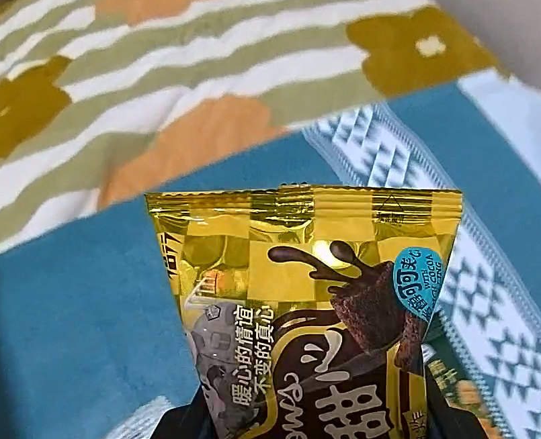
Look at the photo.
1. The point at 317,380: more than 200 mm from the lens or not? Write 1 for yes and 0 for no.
0
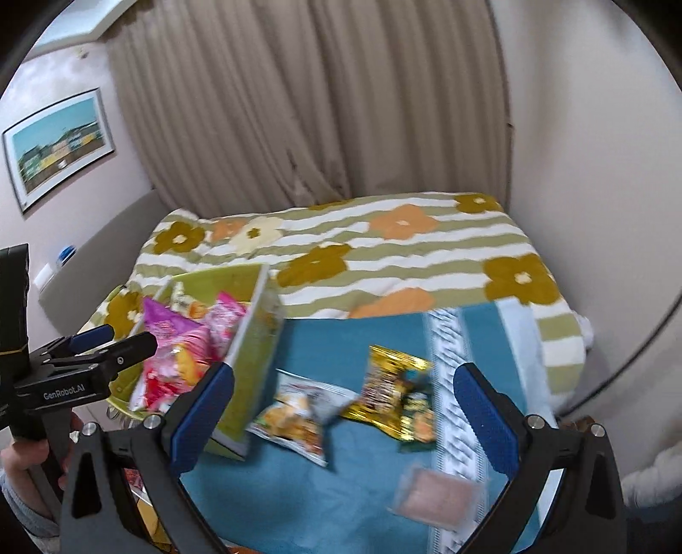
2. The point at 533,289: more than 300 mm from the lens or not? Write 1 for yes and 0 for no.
1
